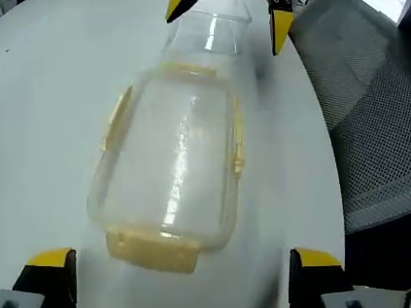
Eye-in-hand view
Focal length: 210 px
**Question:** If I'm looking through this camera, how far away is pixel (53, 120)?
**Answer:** 6.9 inches or so.

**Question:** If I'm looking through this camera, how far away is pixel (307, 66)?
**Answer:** 13.3 inches or so.

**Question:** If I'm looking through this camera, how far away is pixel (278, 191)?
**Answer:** 6.6 inches or so.

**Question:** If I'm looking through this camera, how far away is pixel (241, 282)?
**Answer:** 5.0 inches or so.

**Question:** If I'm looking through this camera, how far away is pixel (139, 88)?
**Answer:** 8.2 inches or so.

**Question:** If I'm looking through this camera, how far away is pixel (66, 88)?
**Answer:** 7.8 inches or so.

